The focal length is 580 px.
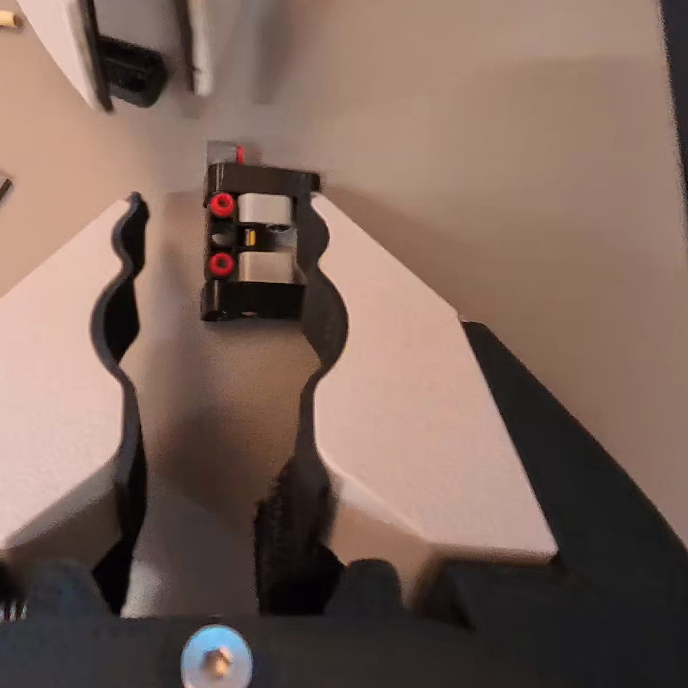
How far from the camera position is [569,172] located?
16.5 centimetres

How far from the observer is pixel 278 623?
5.6 centimetres

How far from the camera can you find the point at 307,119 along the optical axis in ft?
0.537

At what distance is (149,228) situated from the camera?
0.512 ft

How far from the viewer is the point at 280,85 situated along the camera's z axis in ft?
0.540

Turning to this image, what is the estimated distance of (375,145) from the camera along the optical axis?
0.163m

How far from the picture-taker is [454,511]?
7.3 cm

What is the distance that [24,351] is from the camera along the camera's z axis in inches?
3.13
